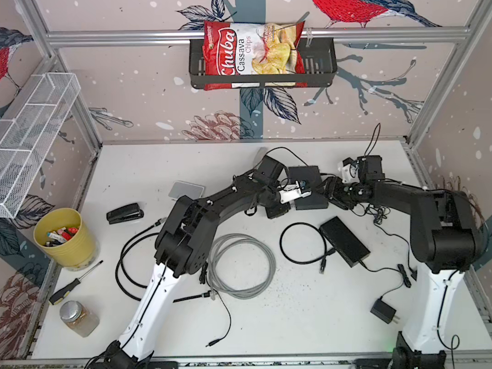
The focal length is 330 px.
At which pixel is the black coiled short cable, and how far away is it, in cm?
(322, 260), 92.9 cm
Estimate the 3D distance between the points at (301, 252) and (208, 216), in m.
0.43
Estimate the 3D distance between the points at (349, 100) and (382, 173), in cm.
38.2
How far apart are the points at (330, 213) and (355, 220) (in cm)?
7.9
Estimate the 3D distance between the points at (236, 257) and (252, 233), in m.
0.09
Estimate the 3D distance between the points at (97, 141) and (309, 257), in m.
0.87
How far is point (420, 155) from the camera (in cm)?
125.2
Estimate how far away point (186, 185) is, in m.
1.08
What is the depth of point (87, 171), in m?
1.22
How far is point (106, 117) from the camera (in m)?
1.19
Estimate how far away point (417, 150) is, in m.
1.27
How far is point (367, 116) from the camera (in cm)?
120.7
